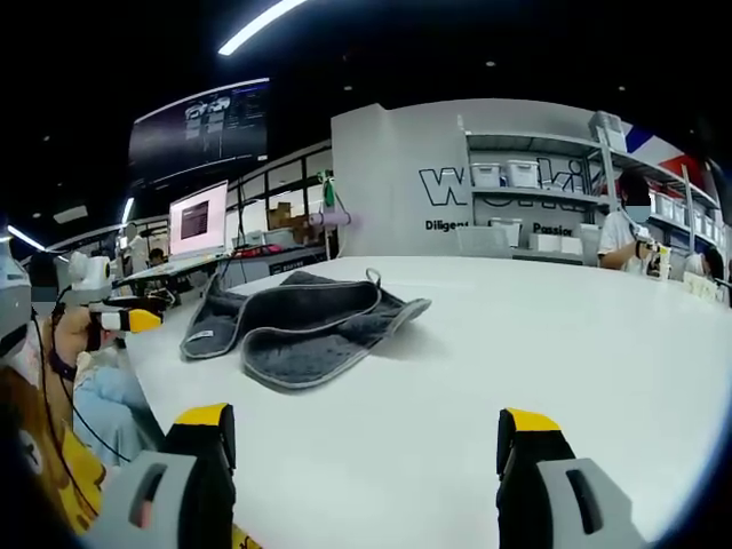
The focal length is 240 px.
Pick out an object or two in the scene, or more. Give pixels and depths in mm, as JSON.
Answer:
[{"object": "bare table", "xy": [549, 343], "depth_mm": 255}, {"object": "towel", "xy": [300, 319], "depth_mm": 335}]

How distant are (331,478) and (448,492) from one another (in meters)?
0.075

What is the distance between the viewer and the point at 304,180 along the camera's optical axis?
3.713m

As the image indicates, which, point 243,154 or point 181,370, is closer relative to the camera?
point 181,370

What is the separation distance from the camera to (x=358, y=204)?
2.718 m

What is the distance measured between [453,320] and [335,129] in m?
3.057

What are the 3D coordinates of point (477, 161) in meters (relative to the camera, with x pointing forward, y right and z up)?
(2.136, 1.185, 1.425)

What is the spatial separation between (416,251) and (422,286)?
228.3cm

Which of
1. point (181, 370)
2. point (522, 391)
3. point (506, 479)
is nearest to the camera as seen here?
point (506, 479)

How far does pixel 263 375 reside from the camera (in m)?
0.233

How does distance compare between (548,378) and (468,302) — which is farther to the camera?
(468,302)

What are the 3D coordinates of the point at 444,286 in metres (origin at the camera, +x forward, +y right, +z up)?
(0.581, 0.190, 0.017)

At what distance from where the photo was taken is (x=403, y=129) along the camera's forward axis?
237.3 centimetres

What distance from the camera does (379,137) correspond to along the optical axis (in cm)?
236.4

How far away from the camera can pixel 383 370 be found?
25.0 cm

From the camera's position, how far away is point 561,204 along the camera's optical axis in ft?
6.127

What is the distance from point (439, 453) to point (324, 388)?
12.8 cm

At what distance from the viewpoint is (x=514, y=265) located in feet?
2.734
